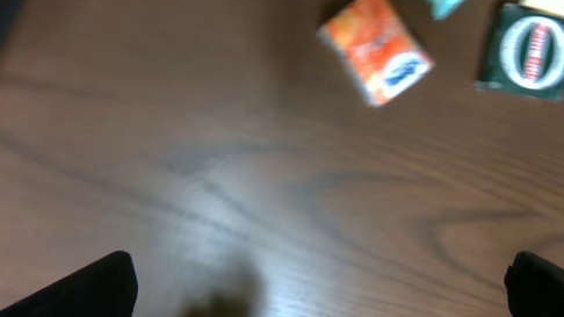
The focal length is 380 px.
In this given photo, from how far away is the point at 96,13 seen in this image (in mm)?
291

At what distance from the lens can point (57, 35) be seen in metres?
0.293

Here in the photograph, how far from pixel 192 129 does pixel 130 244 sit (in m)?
0.105

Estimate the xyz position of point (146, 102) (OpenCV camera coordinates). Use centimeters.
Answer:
(-10.4, -4.3, 30.0)

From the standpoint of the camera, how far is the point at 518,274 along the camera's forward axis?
0.087m

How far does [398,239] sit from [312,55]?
170mm

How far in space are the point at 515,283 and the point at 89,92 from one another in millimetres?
304

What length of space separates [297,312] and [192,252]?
0.102 m

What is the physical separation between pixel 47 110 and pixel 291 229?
21.0cm

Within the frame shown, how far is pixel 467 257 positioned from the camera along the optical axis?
0.317 metres

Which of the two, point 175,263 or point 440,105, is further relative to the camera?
point 175,263

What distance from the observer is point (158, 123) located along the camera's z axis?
11.91 inches

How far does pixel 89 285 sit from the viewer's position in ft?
0.272

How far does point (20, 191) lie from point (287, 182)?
0.676 ft

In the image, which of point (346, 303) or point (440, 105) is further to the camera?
point (346, 303)

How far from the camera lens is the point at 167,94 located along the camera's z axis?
0.299 metres

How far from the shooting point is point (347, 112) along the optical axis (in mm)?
300

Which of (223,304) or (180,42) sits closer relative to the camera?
(180,42)

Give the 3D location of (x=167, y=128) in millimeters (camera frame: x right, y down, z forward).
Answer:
(-88, -24, 303)

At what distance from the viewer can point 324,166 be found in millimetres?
307

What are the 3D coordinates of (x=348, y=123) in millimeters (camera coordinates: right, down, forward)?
(54, -28, 301)
